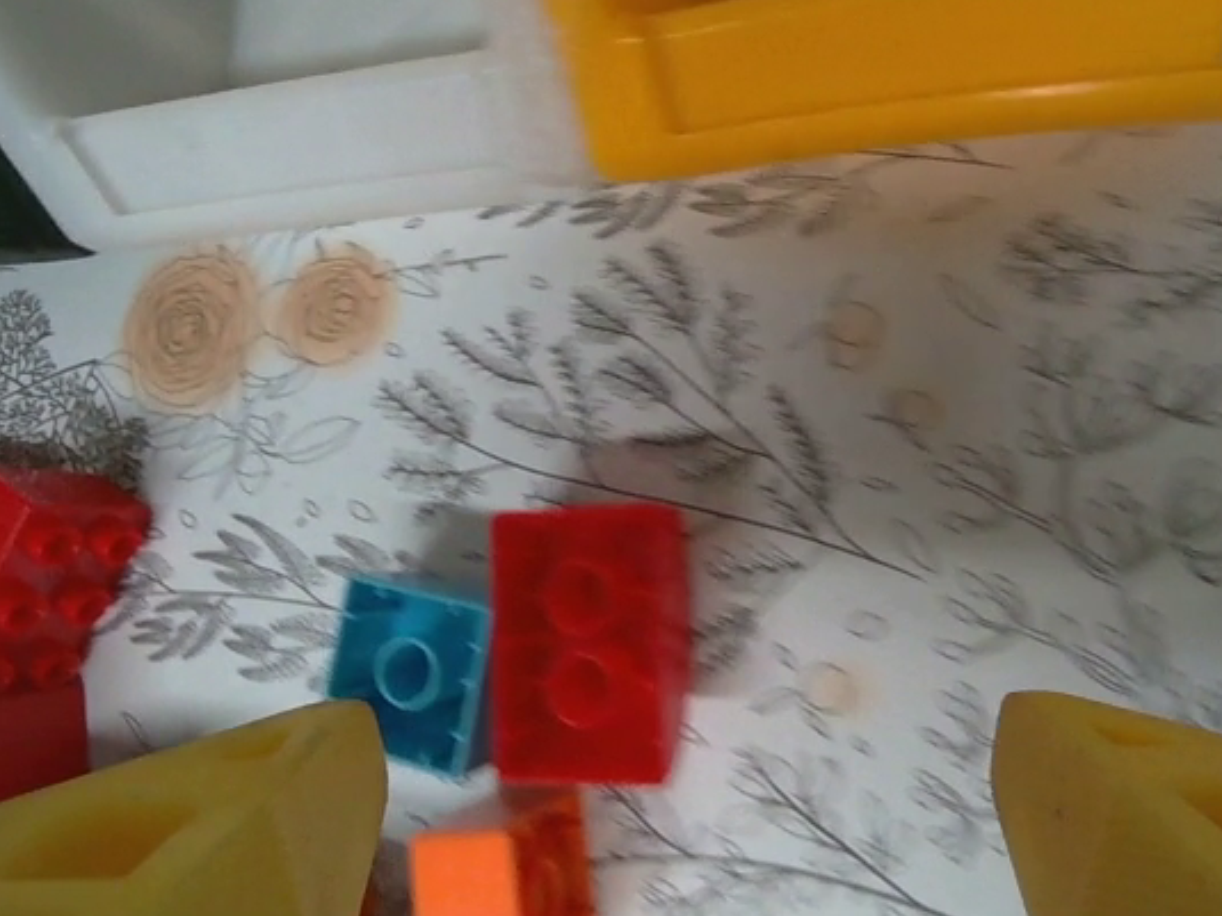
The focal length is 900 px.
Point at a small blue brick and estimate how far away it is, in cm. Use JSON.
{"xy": [409, 640], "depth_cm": 16.7}
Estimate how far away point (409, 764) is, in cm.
16.0
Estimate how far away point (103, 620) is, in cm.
21.2
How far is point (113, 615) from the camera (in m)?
0.212
